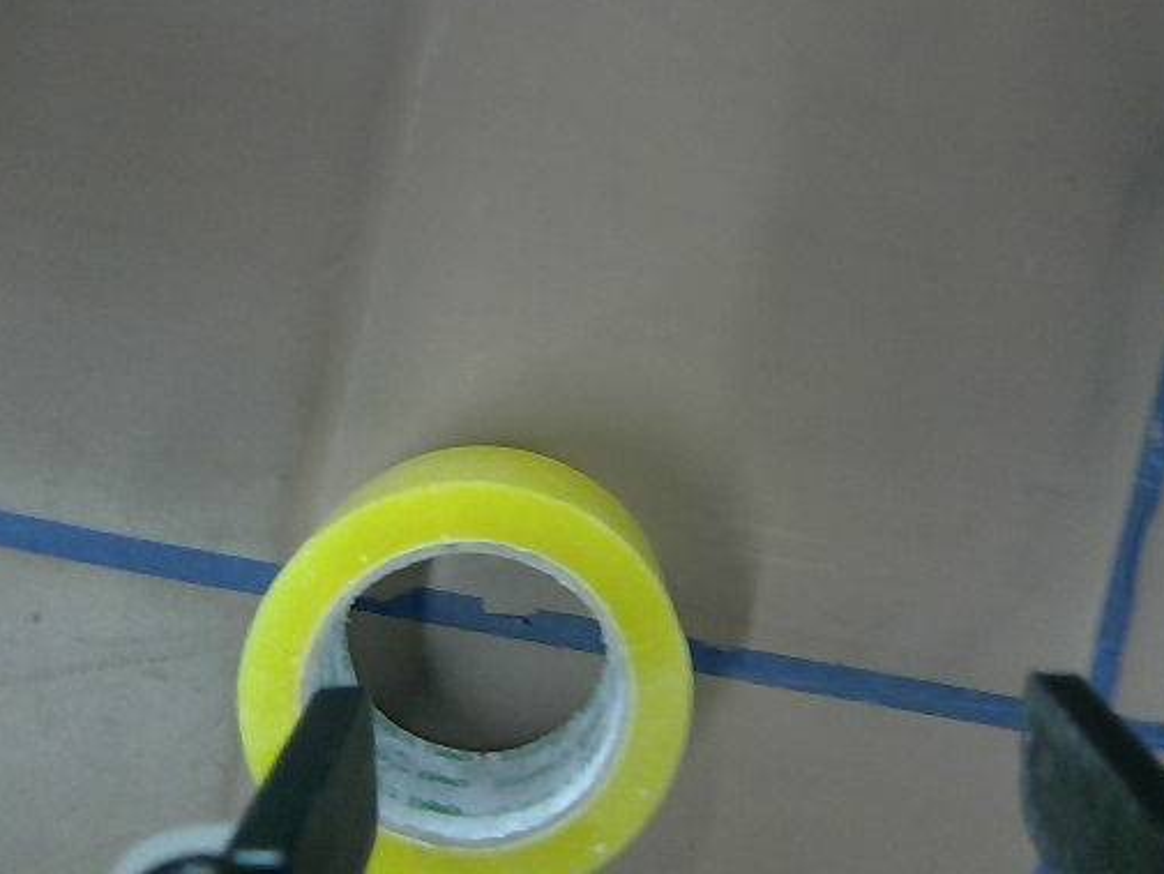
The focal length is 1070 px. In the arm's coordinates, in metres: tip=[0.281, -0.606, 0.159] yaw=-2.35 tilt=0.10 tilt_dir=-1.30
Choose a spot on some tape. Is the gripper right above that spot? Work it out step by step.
Tape: at (556, 803)
Where the gripper would land: (640, 558)
Offset right in the picture ≈ -0.022 m
Offset up in the picture ≈ -0.066 m
Picture right, in the arm's axes = (cos(yaw), sin(yaw)) = (cos(-2.35), sin(-2.35)) = (-0.703, -0.711)
Picture up, in the arm's axes = (-sin(yaw), cos(yaw)) = (0.711, -0.703)
Move = offset right × picture right + offset up × picture up = -0.022 × (-0.703, -0.711) + (-0.066) × (0.711, -0.703) = (-0.031, 0.062) m
Goal = tip + move = (0.281, -0.606) + (-0.031, 0.062) = (0.250, -0.544) m
Distance to move = √((-0.031)² + 0.062²) = 0.069 m
Lined up (within 0.02 m)? 0.069 ≥ 0.02, so no
